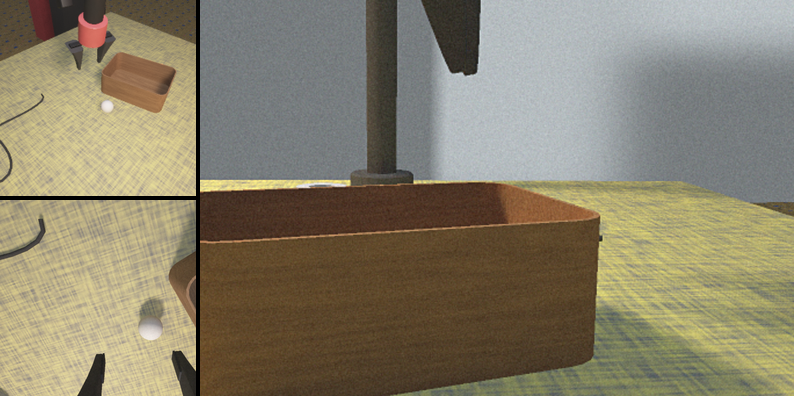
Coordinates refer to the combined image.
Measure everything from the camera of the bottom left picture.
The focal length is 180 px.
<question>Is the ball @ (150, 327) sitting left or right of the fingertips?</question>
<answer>right</answer>
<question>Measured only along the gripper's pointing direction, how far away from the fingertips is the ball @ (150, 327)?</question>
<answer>approx. 10.7 cm</answer>
